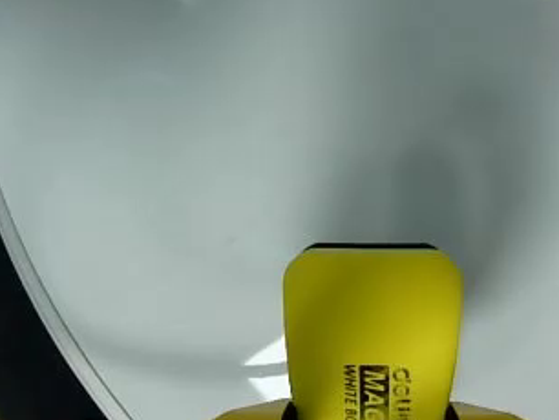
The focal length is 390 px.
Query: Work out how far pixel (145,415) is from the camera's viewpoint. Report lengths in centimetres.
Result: That's 18.6 cm.
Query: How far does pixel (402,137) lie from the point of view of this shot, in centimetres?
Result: About 15.6 cm from the camera.
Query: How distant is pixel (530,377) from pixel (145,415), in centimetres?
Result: Roughly 20.5 cm in a straight line.
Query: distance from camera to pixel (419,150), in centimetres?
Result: Looks like 15.4 cm.
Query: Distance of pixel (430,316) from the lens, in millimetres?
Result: The camera is 83 mm from pixel (430,316).
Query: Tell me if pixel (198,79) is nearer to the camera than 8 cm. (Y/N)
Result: N.
